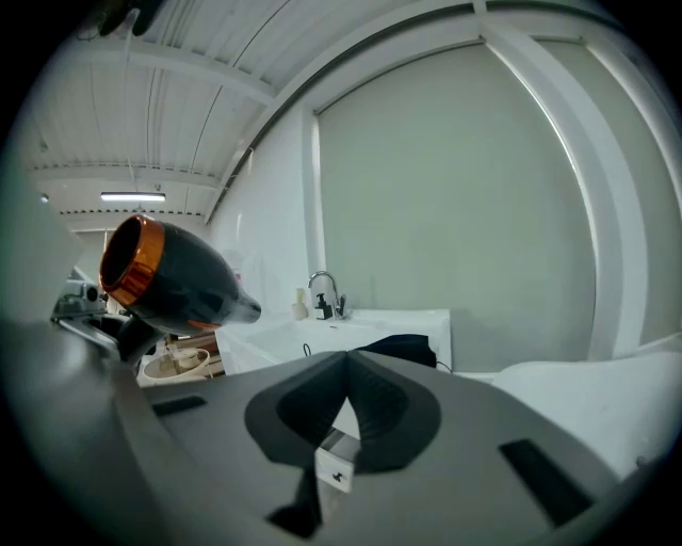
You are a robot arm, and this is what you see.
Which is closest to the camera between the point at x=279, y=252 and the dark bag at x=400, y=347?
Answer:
the dark bag at x=400, y=347
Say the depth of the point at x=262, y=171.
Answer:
1474 mm
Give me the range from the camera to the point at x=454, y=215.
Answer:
652 mm
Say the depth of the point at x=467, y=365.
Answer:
605 mm
